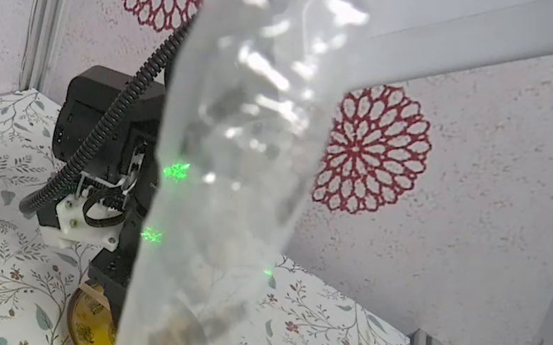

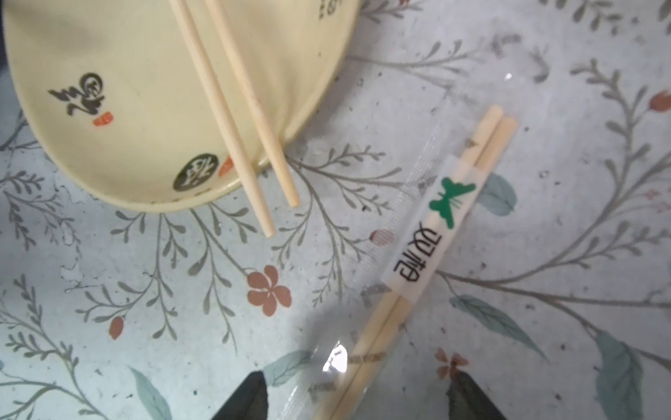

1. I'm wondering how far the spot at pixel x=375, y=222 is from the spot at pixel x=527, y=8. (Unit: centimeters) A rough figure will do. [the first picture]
48 cm.
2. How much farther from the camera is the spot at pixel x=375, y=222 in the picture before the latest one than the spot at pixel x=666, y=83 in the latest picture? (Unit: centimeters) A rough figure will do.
67 cm.
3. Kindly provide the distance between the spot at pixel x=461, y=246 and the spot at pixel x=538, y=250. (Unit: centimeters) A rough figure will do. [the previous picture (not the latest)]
8 cm.
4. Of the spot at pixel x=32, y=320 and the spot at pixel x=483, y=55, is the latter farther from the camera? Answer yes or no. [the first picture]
No.
